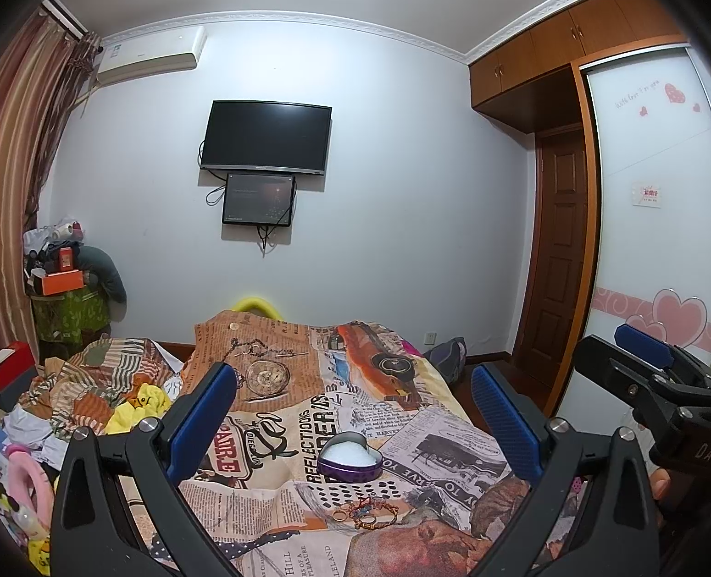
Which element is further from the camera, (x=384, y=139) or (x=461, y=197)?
(x=461, y=197)

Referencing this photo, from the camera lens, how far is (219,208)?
1.435 metres

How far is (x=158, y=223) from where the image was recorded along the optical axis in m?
1.343

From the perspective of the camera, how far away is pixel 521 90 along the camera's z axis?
1219 mm

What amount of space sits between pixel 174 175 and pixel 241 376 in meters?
1.320

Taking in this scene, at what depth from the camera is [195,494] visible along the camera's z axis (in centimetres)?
26.3

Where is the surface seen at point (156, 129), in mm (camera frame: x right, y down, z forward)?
(-1232, -981, 1205)

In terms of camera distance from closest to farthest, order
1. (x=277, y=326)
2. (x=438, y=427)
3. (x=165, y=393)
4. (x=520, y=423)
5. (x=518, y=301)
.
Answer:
1. (x=520, y=423)
2. (x=438, y=427)
3. (x=165, y=393)
4. (x=277, y=326)
5. (x=518, y=301)

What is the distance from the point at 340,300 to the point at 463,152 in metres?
1.359

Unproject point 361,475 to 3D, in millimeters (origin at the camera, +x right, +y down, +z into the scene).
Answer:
(9, 279, 353)

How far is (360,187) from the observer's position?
162.4cm

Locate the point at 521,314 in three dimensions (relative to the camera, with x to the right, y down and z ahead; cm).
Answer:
(138.7, 21.9, 206.5)

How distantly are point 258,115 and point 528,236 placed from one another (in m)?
2.168

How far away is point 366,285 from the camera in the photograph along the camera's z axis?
1761 mm

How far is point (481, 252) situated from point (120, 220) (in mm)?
2489

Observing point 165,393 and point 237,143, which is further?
point 237,143

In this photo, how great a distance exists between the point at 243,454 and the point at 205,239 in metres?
1.377

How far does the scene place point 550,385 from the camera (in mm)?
1673

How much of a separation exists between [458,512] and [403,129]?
1.900 m

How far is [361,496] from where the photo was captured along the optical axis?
0.319 metres

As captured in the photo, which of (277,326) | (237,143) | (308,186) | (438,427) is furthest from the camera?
(308,186)

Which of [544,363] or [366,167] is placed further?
[544,363]

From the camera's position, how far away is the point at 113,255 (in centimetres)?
127.3
